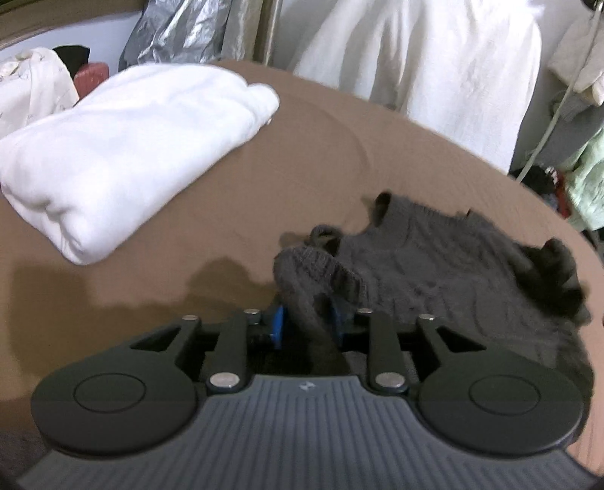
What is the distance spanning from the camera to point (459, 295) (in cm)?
24.8

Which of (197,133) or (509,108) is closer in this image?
(197,133)

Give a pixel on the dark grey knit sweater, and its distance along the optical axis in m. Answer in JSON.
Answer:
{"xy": [445, 271], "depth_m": 0.273}

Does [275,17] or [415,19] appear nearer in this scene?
[415,19]

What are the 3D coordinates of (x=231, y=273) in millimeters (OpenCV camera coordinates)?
(-68, 35, 247)

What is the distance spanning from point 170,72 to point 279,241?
31.5cm

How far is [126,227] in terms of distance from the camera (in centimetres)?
21.7

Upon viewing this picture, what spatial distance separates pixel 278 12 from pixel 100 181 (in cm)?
121.3

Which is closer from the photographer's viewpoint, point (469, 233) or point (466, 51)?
point (469, 233)

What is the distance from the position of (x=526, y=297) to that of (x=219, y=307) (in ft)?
1.220

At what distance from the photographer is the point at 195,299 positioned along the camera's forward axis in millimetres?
219

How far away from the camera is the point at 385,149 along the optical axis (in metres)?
0.488

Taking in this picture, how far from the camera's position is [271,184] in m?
0.348

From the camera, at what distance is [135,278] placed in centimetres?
21.2

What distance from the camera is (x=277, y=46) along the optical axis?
1.149 metres

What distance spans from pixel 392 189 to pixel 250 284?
0.261 metres

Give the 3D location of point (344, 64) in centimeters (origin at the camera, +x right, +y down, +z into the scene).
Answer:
(13.2, -59.2, 84.3)

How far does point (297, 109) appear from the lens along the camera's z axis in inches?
20.73
